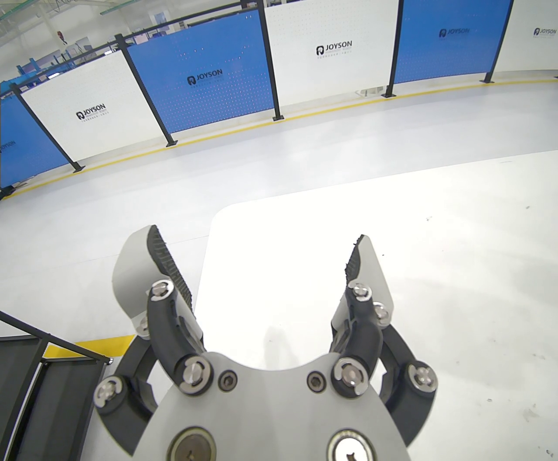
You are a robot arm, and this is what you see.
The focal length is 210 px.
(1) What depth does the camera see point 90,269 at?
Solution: 152 cm
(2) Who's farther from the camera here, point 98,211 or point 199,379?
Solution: point 98,211
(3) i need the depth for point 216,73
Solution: 230 cm
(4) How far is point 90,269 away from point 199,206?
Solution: 95 cm
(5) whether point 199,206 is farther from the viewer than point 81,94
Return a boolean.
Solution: false
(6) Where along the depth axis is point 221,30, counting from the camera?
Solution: 202 cm
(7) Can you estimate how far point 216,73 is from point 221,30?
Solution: 40 cm
